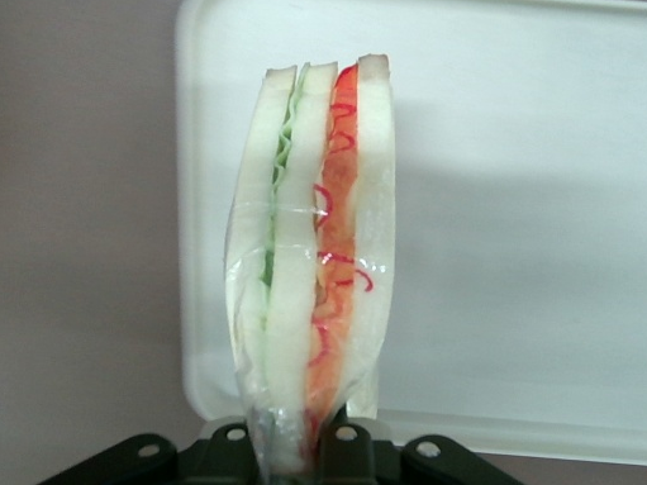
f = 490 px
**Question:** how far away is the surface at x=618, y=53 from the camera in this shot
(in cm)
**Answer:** Around 24.0 cm.

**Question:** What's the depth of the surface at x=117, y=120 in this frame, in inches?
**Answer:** Around 10.6 in.

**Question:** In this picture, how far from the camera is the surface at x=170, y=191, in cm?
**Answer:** Around 27.9 cm.

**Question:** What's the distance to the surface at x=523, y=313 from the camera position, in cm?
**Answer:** Around 28.7 cm.

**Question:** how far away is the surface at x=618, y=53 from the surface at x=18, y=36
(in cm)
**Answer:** Around 30.7 cm.

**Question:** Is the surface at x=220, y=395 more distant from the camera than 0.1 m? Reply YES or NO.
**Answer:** YES.

